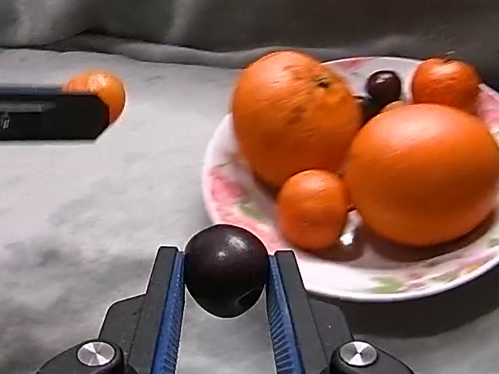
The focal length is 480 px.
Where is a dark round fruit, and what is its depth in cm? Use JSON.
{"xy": [227, 280], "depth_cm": 11.2}
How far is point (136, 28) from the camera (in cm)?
43.8
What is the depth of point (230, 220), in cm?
22.1
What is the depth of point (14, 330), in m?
0.22
